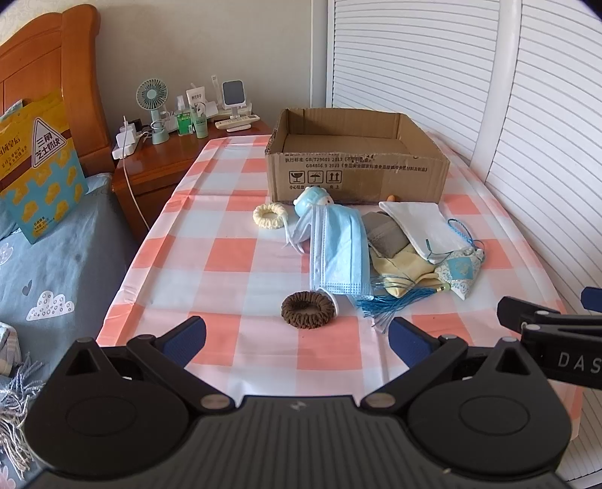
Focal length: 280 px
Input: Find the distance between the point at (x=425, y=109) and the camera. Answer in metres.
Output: That's 0.614 metres.
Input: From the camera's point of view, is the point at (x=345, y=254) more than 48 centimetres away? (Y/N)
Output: N
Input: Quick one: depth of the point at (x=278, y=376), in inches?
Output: Looks like 8.5 inches.
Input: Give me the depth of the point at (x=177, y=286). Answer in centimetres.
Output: Somewhere near 28.9 centimetres.
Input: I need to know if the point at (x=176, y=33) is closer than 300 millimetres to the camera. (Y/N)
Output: N
